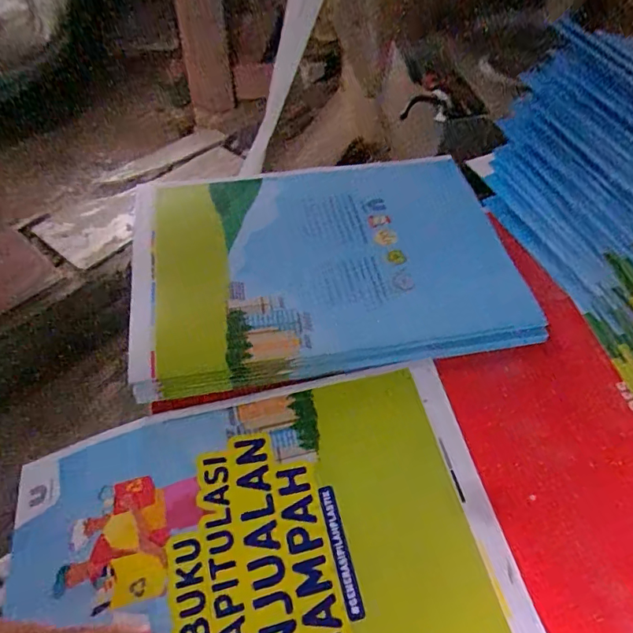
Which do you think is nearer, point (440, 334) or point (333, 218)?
point (440, 334)

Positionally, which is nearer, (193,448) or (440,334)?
(193,448)

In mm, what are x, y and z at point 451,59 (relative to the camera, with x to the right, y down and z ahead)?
(187, -357, 678)

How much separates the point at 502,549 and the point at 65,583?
0.277 metres

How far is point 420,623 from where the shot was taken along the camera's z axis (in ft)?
0.936

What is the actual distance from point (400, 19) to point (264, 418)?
1.573 ft

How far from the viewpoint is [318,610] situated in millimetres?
290

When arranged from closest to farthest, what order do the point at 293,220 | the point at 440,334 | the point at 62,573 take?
the point at 62,573 → the point at 440,334 → the point at 293,220

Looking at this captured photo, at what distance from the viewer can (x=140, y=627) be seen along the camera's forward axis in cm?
27.9

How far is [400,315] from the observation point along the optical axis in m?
0.401

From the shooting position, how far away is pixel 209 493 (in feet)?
1.058

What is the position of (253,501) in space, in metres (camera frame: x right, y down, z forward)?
(-0.041, 0.122, 0.322)

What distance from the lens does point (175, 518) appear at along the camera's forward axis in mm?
314

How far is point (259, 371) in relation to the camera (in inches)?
14.40

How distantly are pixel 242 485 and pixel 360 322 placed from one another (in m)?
0.152

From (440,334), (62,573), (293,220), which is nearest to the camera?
(62,573)

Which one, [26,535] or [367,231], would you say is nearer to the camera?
[26,535]

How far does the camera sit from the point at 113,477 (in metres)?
0.336

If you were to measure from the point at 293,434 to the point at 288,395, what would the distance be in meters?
0.030

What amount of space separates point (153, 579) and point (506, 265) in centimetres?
35.7

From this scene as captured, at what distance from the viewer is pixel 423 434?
349mm

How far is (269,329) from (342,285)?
7.5 cm

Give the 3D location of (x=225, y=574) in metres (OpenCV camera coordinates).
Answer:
(-0.055, 0.157, 0.298)
